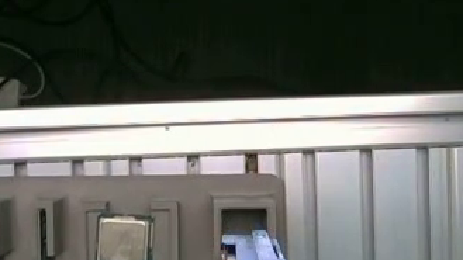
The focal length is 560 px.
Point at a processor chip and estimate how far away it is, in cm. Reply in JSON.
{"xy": [124, 236], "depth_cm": 36.5}
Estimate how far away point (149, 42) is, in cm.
121.5
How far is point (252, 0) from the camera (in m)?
1.22
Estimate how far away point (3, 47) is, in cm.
120.9
